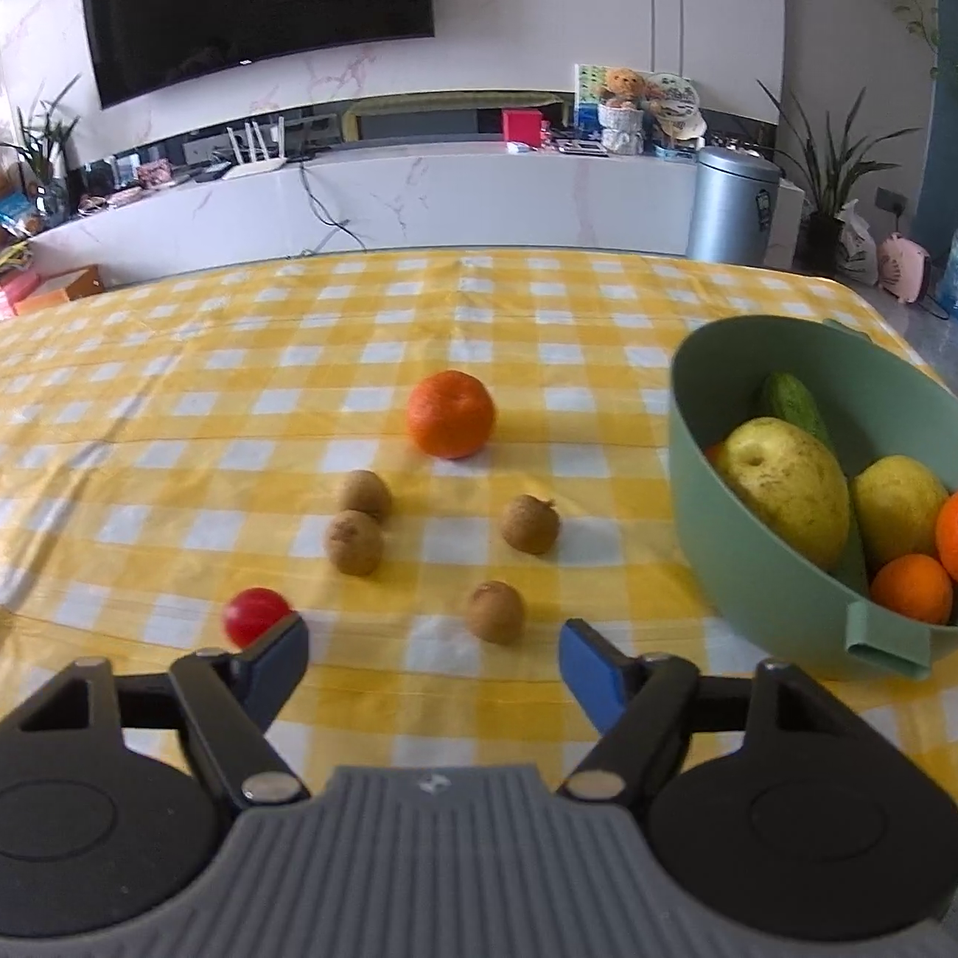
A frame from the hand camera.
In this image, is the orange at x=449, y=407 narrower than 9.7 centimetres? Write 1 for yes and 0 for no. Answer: 1
